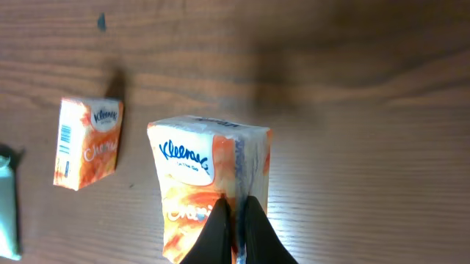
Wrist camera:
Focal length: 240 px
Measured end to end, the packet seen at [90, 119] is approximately 75 millimetres.
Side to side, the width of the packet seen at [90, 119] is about 50 millimetres.
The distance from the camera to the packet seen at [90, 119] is 191 millimetres.
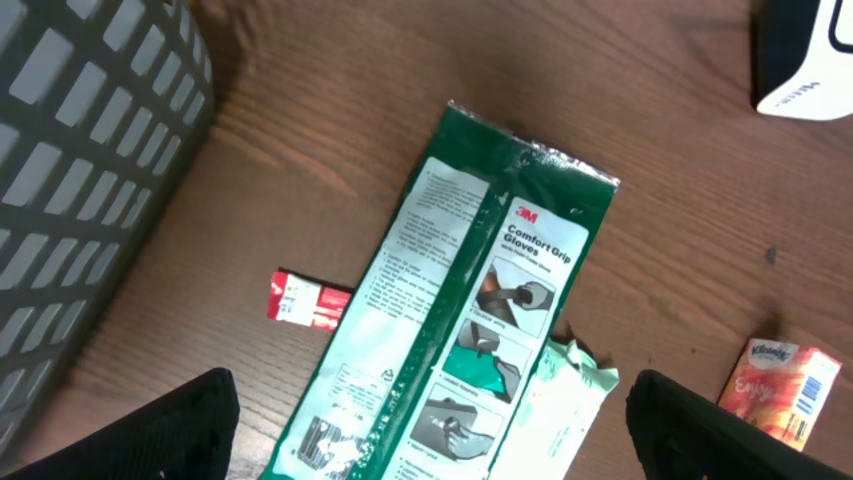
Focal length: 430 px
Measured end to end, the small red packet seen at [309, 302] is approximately 53 millimetres.
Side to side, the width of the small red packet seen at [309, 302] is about 31 millimetres.
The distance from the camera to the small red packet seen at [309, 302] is 304 millimetres.
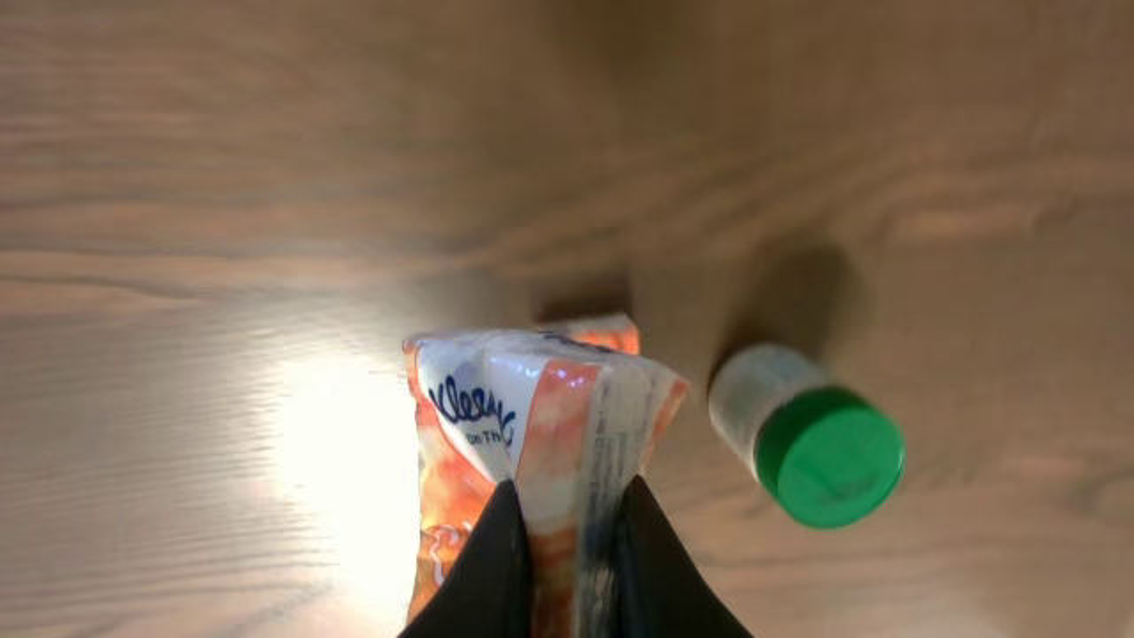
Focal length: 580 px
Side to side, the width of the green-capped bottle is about 58 millimetres.
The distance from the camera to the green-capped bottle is 261 millimetres.
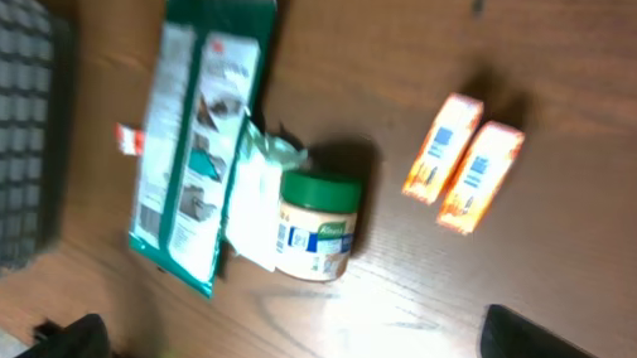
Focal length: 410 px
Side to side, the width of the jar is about 59 millimetres.
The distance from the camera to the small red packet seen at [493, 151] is 269 millimetres.
